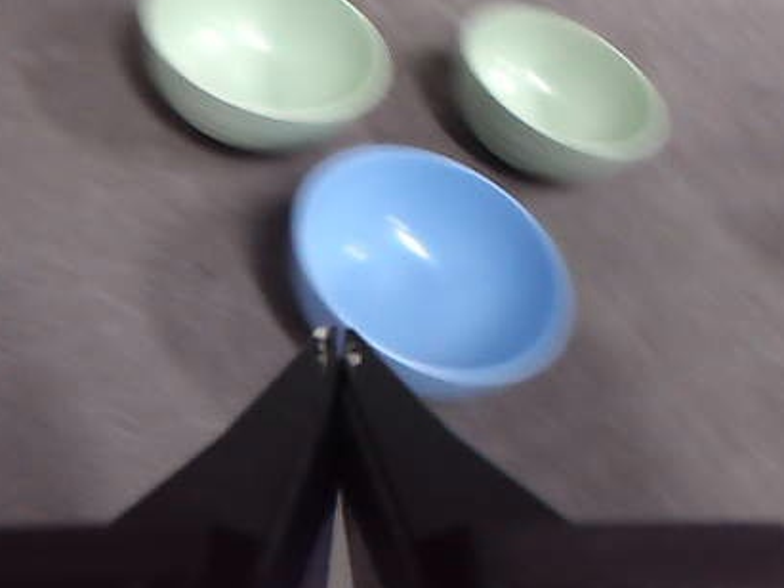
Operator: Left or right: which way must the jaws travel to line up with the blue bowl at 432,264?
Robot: Right.
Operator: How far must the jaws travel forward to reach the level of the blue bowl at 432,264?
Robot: Roughly 30.6 centimetres.
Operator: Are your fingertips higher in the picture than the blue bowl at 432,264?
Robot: No.
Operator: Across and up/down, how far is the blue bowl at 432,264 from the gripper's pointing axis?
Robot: Right 5.1 centimetres, down 13.1 centimetres.
